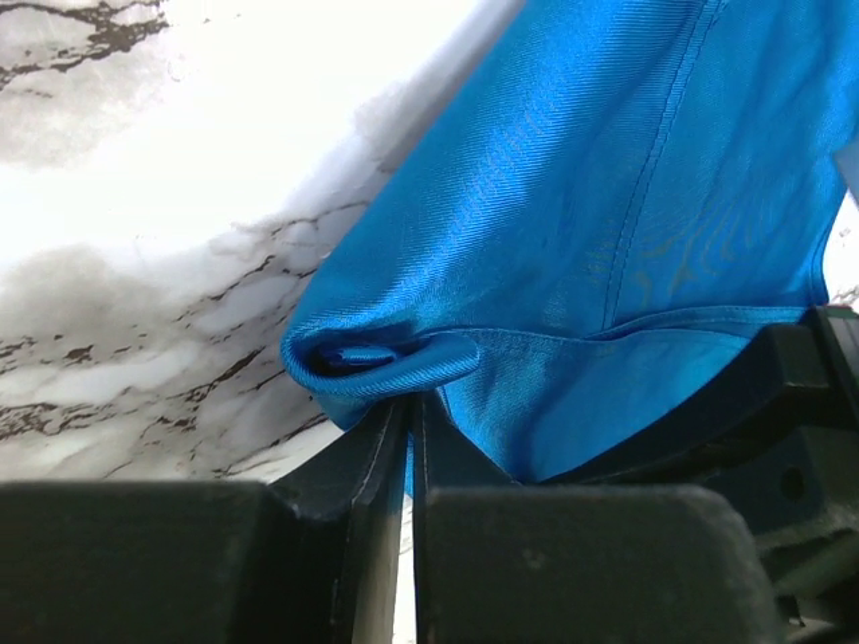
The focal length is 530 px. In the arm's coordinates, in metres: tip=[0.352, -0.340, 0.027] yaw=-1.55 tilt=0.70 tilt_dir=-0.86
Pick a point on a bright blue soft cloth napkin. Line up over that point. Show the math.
Bright blue soft cloth napkin: pixel (615, 207)
Going straight down, the gripper lands at: (396, 381)
Gap right in the image: about 0.085 m
Gap up in the image: about 0.040 m
Image right, in the arm's axes = (cos(yaw), sin(yaw)) = (cos(-1.55), sin(-1.55)) = (0.021, -1.000)
Image up, in the arm's axes = (-sin(yaw), cos(yaw)) = (1.000, 0.021)
Move = gap right * image right + gap up * image up = 0.085 * (0.021, -1.000) + 0.040 * (1.000, 0.021) = (0.042, -0.084) m
New position = tip + move = (0.352, -0.340) + (0.042, -0.084) = (0.394, -0.424) m
Distance to move = sqrt(0.042^2 + (-0.084)^2) = 0.094 m
Already lined up (within 0.02 m)? 0.094 >= 0.02, so no
